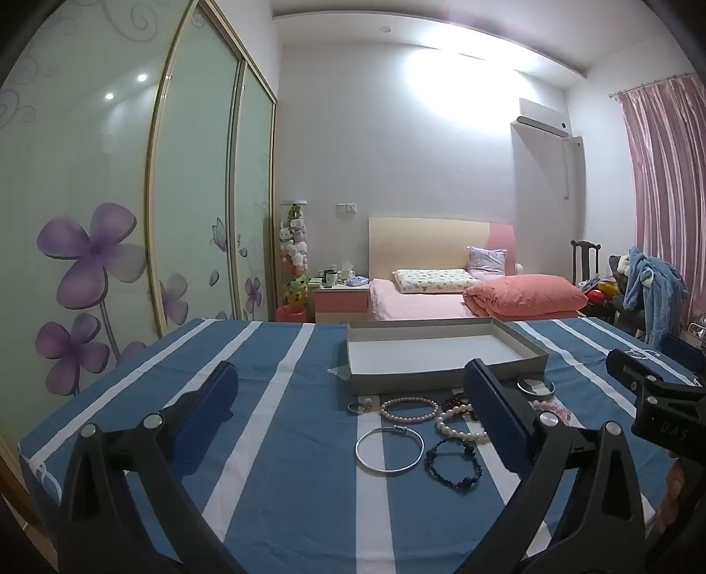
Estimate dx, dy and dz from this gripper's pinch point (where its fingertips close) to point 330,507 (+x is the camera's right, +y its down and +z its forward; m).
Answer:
(-0.018, 0.151, 0.043)

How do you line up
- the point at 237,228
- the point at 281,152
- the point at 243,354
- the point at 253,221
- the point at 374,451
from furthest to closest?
the point at 281,152 → the point at 253,221 → the point at 237,228 → the point at 243,354 → the point at 374,451

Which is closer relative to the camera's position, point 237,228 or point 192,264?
point 192,264

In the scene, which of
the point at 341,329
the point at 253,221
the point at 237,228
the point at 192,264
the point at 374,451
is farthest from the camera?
the point at 253,221

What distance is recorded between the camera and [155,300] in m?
0.82

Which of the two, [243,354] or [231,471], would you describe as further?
[243,354]

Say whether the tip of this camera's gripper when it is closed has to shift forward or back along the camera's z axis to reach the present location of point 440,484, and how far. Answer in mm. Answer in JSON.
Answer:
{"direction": "forward", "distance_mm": 63}

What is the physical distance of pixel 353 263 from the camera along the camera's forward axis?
8.145ft

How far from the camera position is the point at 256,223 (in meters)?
2.00

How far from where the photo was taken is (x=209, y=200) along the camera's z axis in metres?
1.29

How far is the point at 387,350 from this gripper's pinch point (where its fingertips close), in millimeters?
370

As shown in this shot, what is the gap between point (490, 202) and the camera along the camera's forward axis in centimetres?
235.5

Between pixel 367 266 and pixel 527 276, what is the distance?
141.3cm

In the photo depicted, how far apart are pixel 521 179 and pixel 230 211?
273.6cm

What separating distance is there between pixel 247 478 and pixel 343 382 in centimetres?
20.7

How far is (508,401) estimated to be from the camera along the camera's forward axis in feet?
0.24

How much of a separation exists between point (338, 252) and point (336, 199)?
19.34 inches

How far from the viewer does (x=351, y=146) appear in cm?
227.5

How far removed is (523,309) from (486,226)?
1353mm

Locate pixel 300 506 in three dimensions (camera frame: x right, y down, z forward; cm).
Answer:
(-4.5, 18.6, 17.2)

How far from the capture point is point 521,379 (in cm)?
35.1

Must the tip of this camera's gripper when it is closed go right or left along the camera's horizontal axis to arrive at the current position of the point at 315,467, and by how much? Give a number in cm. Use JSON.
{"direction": "left", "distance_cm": 3.6}

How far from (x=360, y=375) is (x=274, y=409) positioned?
11.9cm

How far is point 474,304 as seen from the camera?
1620 millimetres

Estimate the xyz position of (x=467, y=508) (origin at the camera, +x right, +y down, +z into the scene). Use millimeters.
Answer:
(99, 190, 159)

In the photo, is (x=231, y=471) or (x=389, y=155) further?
(x=389, y=155)

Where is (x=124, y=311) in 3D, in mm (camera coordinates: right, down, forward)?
(-748, 75, 652)
